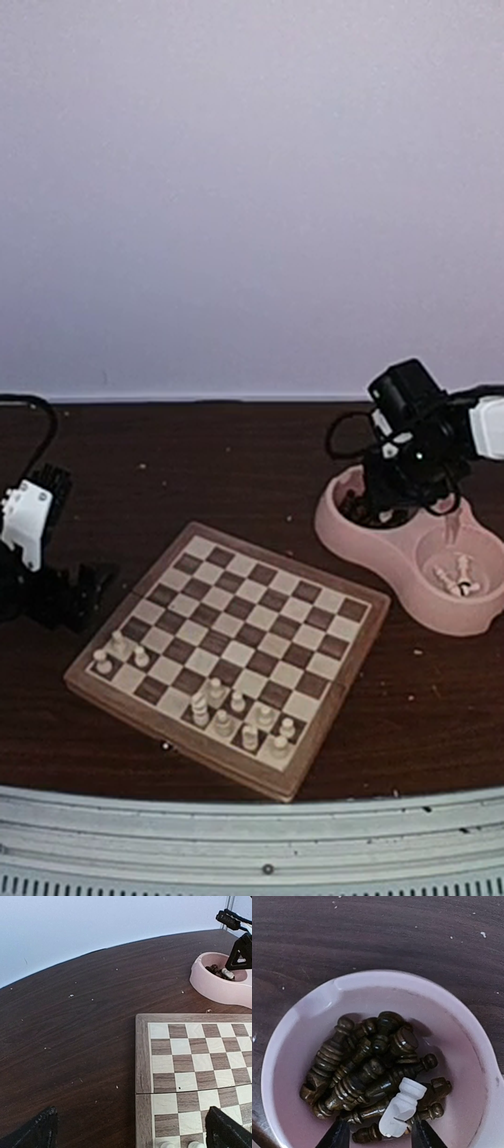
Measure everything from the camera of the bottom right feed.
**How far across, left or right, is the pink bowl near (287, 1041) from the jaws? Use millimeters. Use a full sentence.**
The horizontal offset in the image from the tool tip to the pink bowl near (287, 1041) is 53 millimeters to the left.

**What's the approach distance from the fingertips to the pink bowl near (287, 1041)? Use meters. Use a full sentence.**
Projected onto the approach axis, the distance from the fingertips to the pink bowl near (287, 1041) comes to 0.031 meters.

